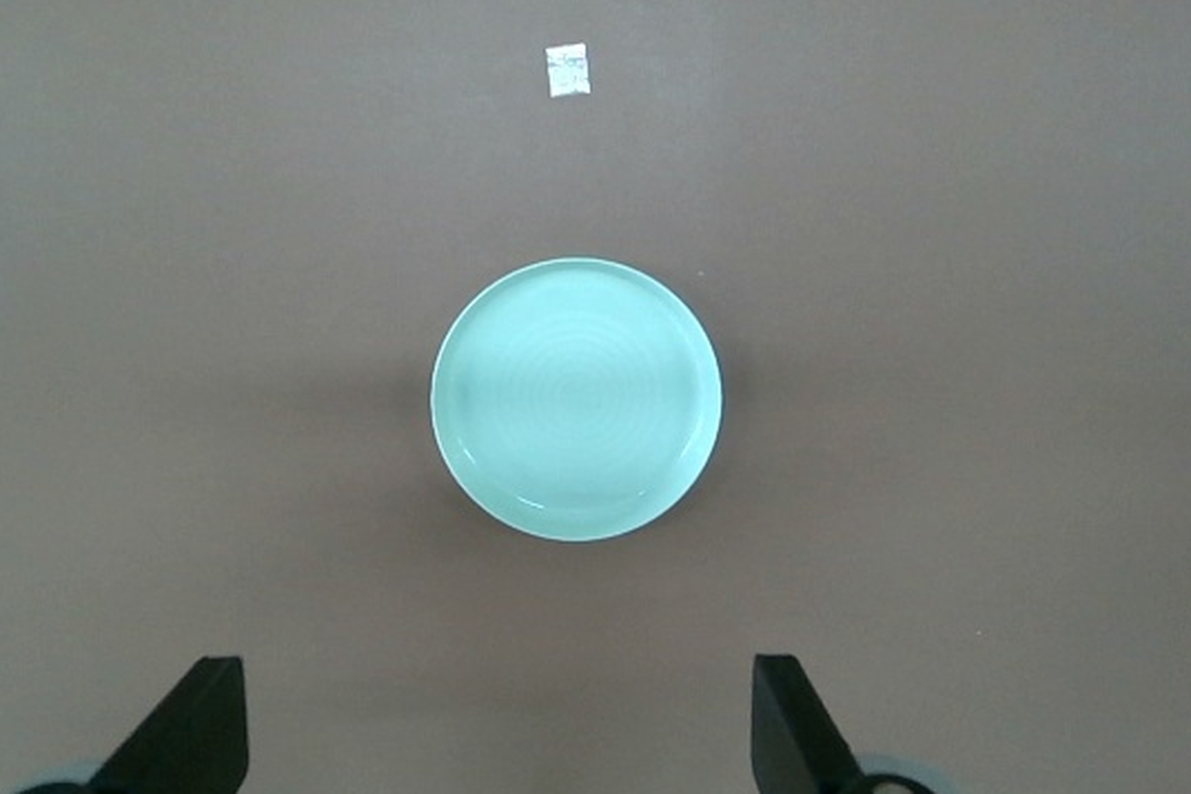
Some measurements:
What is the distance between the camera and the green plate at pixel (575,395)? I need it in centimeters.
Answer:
About 56.0 centimeters.
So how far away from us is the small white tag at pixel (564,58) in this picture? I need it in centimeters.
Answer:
About 52.4 centimeters.
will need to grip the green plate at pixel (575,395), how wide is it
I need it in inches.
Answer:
About 7.2 inches.
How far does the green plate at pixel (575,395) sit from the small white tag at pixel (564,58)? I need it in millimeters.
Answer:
About 211 millimeters.
